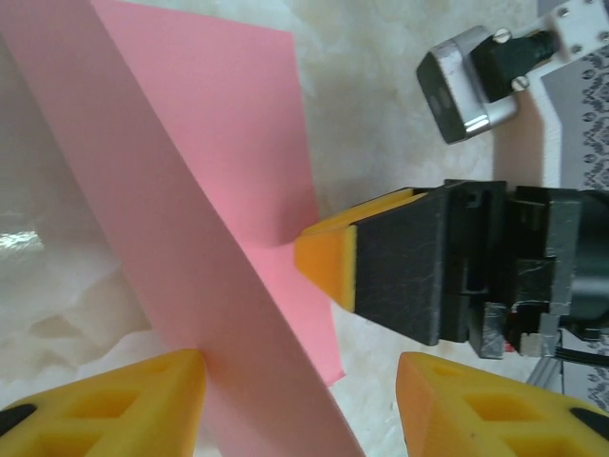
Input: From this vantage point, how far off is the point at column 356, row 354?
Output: Around 23.3 cm.
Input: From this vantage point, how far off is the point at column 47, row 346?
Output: Around 12.0 cm.
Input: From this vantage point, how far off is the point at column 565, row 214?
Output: Around 11.9 cm.
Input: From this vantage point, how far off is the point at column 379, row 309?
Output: Around 13.9 cm.
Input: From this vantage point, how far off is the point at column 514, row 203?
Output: Around 13.2 cm.
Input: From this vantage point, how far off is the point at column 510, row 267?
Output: Around 12.7 cm.
